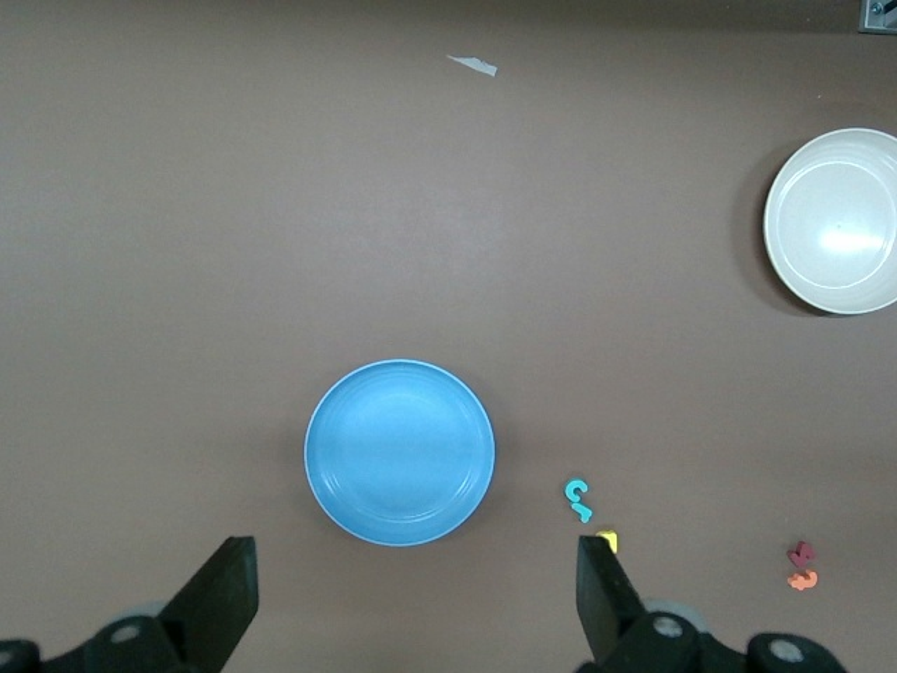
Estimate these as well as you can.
The depth at the blue plate is 588 mm.
From the image, the width of the blue plate is estimated at 199 mm.
